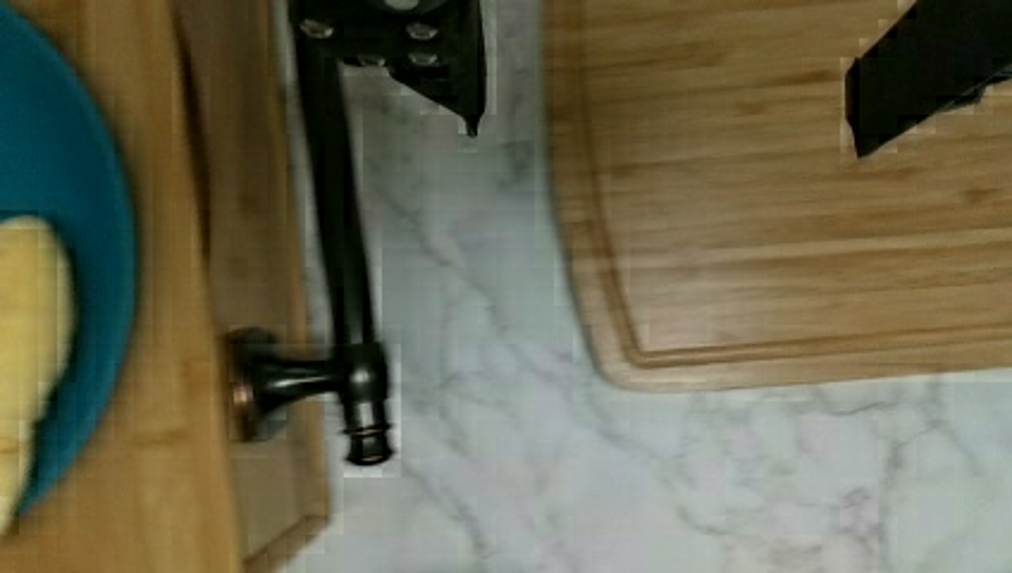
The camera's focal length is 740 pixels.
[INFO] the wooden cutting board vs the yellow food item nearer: yellow food item
